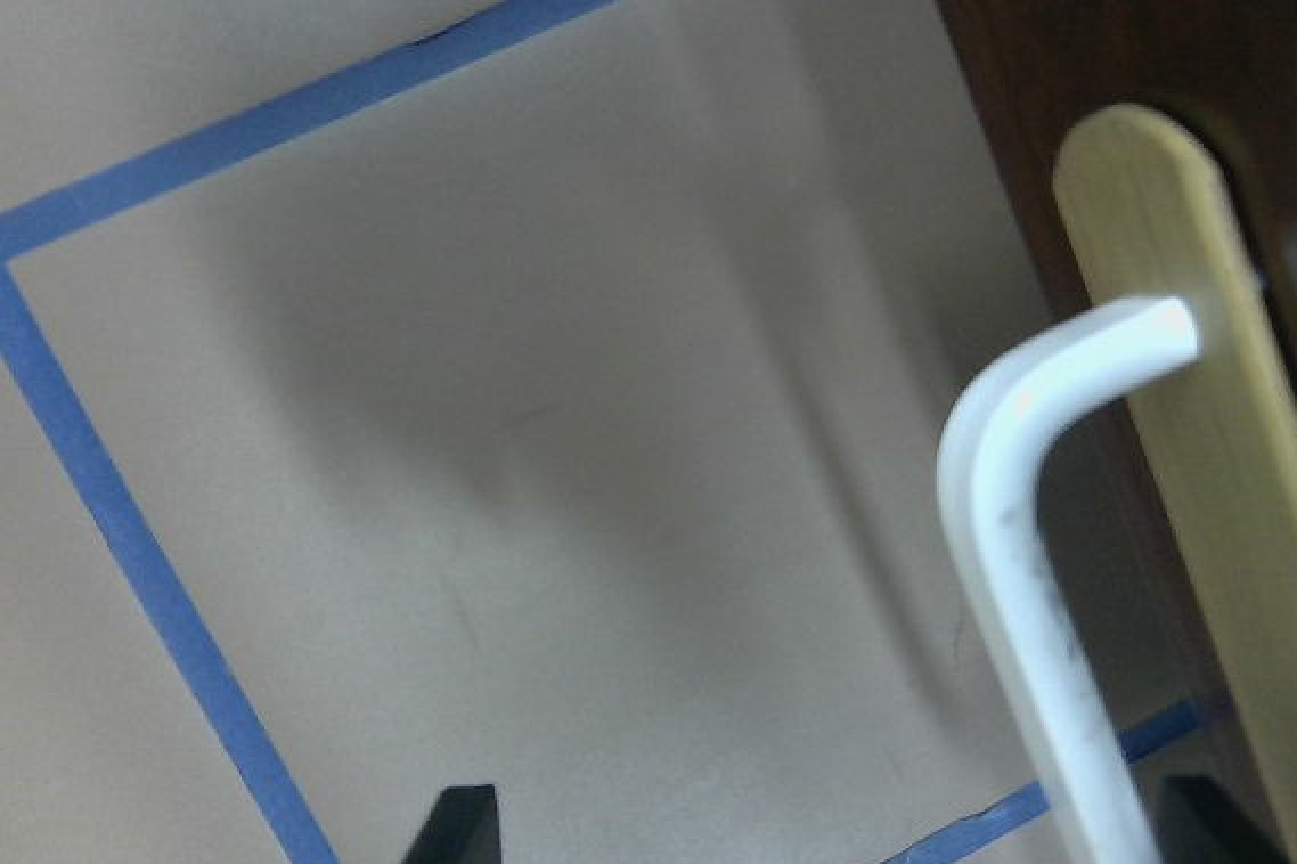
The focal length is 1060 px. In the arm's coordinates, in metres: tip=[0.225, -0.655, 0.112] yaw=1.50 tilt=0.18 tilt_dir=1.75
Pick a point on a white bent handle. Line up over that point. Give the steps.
White bent handle: at (1081, 363)
Spot straight below the gripper: (709, 616)
Error right in the image ≈ 0.026 m
Error up in the image ≈ 0.066 m
Image right, in the arm's axes = (cos(yaw), sin(yaw)) = (cos(1.50), sin(1.50)) = (0.071, 0.997)
Image up, in the arm's axes = (-sin(yaw), cos(yaw)) = (-0.997, 0.071)
Move = error right × image right + error up × image up = 0.026 × (0.071, 0.997) + 0.066 × (-0.997, 0.071) = (-0.064, 0.031) m
Target = tip + move = (0.225, -0.655) + (-0.064, 0.031) = (0.161, -0.624) m
Length of the move = √((-0.064)² + 0.031²) = 0.071 m
Lined up before the move (within 0.02 m)? 0.071 ≥ 0.02, so no
